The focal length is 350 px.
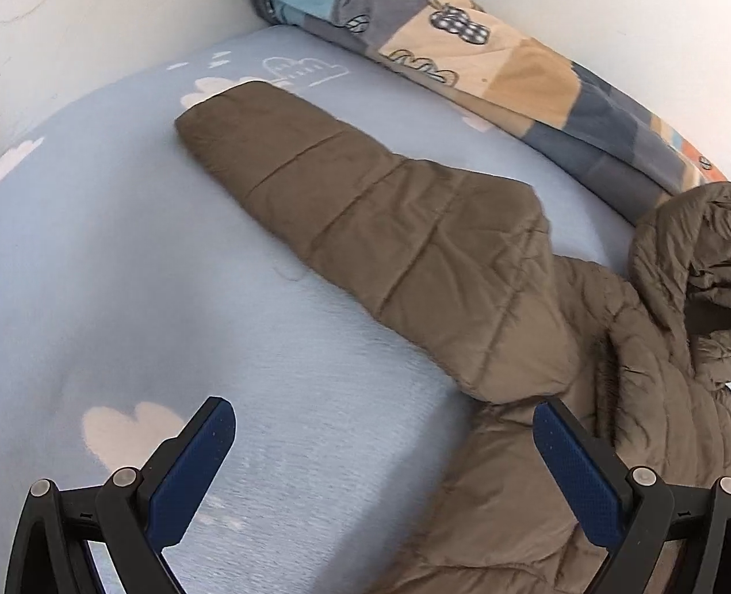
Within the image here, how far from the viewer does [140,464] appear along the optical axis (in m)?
0.163

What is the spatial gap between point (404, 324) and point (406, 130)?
0.932 feet

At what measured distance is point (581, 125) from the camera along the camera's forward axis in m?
0.393

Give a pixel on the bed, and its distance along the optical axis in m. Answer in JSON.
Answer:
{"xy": [99, 259], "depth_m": 0.223}

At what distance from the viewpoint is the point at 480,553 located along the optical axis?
5.71 inches

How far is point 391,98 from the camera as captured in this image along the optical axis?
1.418ft

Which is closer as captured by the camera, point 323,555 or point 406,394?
point 323,555

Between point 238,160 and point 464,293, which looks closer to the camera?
point 464,293

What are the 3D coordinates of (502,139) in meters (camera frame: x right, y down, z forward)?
(0.193, -0.225, 0.445)

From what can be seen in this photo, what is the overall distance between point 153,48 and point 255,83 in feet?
0.949

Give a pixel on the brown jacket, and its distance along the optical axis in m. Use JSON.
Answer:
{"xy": [444, 282], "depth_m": 0.221}

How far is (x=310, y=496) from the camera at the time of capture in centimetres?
17.8

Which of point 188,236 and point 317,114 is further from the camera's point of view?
point 317,114

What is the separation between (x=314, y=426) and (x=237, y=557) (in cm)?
9.5

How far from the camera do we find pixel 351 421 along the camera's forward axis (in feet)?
0.680

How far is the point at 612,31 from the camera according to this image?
503 mm

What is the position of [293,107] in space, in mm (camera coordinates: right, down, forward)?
(-77, -195, 326)

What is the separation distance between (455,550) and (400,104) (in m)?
0.480

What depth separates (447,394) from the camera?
0.229 metres
